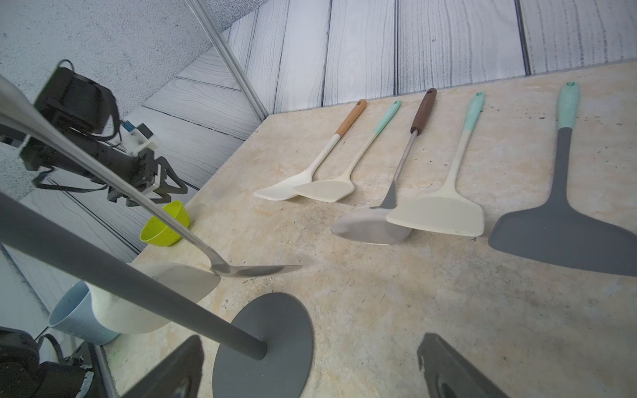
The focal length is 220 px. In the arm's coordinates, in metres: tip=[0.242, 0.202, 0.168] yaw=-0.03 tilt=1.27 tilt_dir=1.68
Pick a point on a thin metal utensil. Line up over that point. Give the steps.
Thin metal utensil: pixel (363, 226)
Going straight down, the gripper lands at: (388, 395)
Offset right in the picture ≈ 0.009 m, after correcting for the viewing angle (in raw pixels, the point is left of the landing spot)
Offset up in the picture ≈ 0.161 m
Picture right, in the arm's axes = (cos(yaw), sin(yaw)) = (cos(-0.03), sin(-0.03)) = (1.000, -0.030)
Picture up, in the arm's axes = (-sin(yaw), cos(yaw)) = (0.030, 1.000)
Move = offset right · picture right + offset up · picture up = 0.009 · (1.000, -0.030) + 0.161 · (0.030, 1.000) = (0.014, 0.161) m
New position = tip + move = (0.242, 0.202) + (0.014, 0.161) = (0.256, 0.363) m
Length of the move = √(0.014² + 0.161²) = 0.162 m
Lined up to begin with (within 0.02 m)? 0.162 ≥ 0.02, so no
